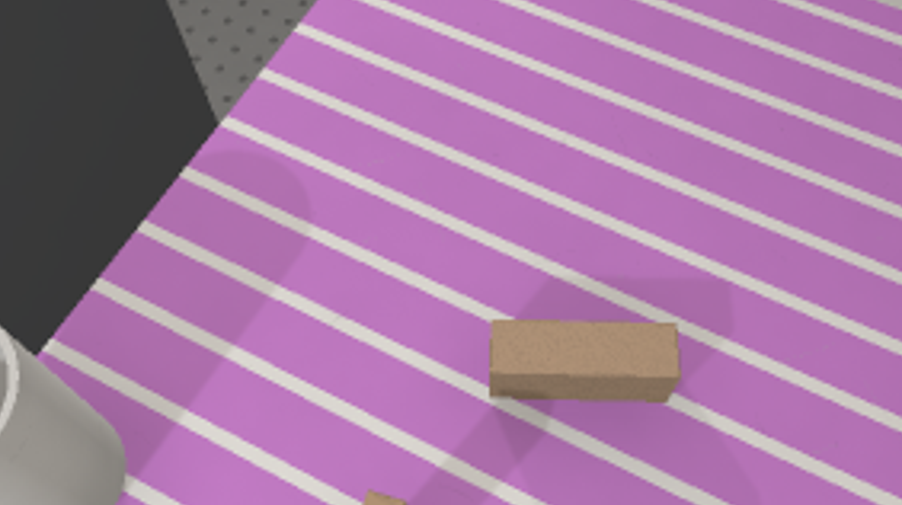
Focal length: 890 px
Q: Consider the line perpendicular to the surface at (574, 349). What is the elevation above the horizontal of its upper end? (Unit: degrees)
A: About 90°.
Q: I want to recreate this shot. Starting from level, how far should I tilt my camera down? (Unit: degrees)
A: About 61°.
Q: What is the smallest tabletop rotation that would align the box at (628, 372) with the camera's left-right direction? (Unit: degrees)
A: About 2°.
